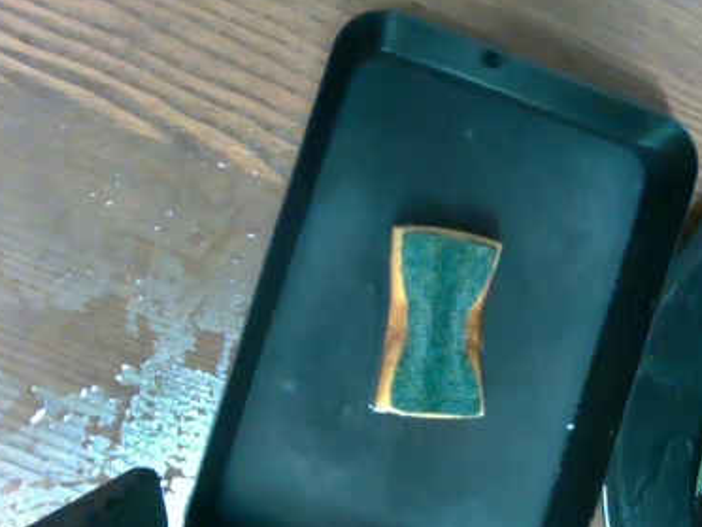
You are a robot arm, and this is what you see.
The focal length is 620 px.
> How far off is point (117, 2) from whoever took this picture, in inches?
I'd estimate 12.7 in.
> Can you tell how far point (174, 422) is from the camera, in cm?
32.0 cm.
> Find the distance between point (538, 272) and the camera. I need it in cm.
Its depth is about 32.1 cm.
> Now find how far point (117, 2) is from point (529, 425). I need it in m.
0.300 m
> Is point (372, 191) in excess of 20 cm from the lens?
yes
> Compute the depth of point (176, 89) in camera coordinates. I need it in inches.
I'd say 12.7 in.
